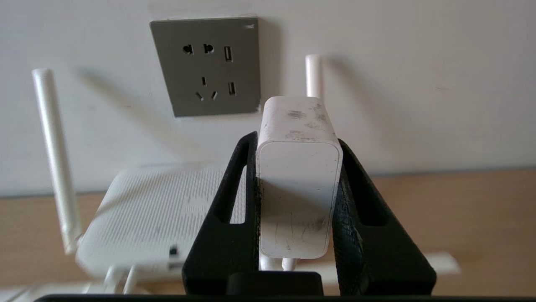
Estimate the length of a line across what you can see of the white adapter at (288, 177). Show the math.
Actual size ≈ 2.7 cm
Edge pixels: (258, 177), (338, 177)
Size in pixels = 338 − 258 = 80 px
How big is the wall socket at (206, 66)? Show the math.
Actual size ≈ 8.3 cm
Edge pixels: (161, 68), (258, 64)
Size in pixels = √((258 − 161)² + (68 − 64)²) = 97 px
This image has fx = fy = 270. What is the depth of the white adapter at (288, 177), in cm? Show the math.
Depth = focal length × actual size ÷ size in pixels = 270 × 2.7 ÷ 80 = 9.1 cm
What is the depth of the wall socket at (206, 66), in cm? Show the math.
Depth = focal length × actual size ÷ size in pixels = 270 × 8.3 ÷ 97 = 23.1 cm
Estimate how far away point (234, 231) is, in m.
0.076
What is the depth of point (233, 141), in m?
0.291
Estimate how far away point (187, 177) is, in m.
0.288
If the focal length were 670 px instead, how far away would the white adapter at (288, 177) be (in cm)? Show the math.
Depth = focal length × actual size ÷ size in pixels = 670 × 2.7 ÷ 80 = 22.6 cm
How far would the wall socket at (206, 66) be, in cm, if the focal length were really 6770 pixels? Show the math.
Depth = focal length × actual size ÷ size in pixels = 6770 × 8.3 ÷ 97 = 579.3 cm
